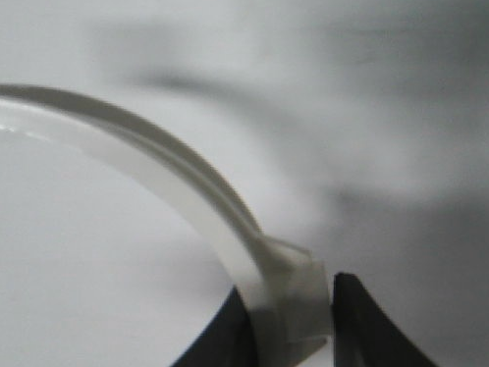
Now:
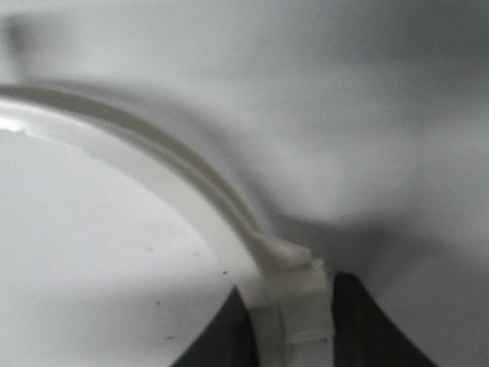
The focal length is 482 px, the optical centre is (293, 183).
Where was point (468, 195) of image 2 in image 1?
[119, 186]
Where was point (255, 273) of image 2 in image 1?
moved
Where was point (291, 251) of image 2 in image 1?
moved
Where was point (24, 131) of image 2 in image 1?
moved
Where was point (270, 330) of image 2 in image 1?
on the gripper
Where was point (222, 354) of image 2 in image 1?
on the gripper
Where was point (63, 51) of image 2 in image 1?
out of view
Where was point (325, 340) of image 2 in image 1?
on the gripper
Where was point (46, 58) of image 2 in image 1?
out of view
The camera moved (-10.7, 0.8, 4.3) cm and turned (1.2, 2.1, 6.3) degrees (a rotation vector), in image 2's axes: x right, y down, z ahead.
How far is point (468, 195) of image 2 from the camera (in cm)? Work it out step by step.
In image 1: (119, 186)
Lens distortion: small
Without the rotation = (119, 186) rotated by (-1.2, -2.1, -6.3) degrees = (101, 217)
Shift in x = 101 - 468 = -367 px
Pixels from centre = 101 - 293 = -192 px
Depth = (focal length * move right - pixels from centre * move ahead) / shift = (482 * (-10.7) - (-192) * 4.3) / (-367) = (-5157.4 - (-825.6)) / (-367) = -4331.8 / (-367) = 11.8 cm
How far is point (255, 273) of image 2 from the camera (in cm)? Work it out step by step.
In image 1: it moved, so can't triangulate
Depth: about 10.0 cm
